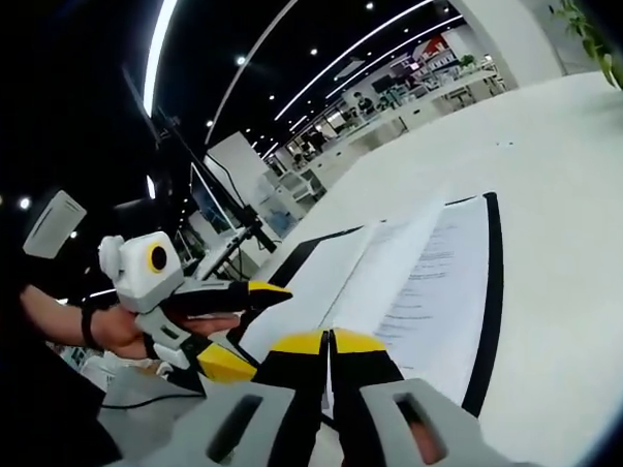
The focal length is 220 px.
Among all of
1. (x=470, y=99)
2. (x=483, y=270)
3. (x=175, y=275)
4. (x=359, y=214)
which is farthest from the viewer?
(x=470, y=99)

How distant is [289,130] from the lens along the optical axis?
212.60 inches

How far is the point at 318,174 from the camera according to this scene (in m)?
2.934

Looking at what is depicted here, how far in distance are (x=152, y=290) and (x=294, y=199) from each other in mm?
3465

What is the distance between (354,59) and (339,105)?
1.612 meters

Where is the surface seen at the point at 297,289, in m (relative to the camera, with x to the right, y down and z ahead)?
(-0.027, 0.103, 0.392)

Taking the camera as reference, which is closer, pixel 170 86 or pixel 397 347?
pixel 397 347

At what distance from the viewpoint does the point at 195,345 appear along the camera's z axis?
0.133 meters

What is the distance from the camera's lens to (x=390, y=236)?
0.313 metres

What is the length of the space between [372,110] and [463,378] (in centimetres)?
572.1

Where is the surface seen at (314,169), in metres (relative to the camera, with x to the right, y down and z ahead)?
(0.038, -0.882, 2.947)

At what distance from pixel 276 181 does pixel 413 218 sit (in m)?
3.775

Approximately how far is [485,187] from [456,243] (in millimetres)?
128

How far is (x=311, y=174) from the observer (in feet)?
10.654

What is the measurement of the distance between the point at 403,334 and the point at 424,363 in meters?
0.040

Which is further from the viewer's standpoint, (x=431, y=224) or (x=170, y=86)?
(x=170, y=86)

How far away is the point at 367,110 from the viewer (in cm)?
466.0

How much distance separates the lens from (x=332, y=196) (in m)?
0.801

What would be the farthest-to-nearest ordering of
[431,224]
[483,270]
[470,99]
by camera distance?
[470,99]
[431,224]
[483,270]

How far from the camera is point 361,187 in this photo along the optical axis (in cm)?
65.5

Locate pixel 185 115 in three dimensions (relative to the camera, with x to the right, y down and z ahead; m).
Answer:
(-2.202, -2.033, 2.905)

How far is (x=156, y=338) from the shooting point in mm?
130

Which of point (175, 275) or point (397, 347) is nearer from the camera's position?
point (397, 347)
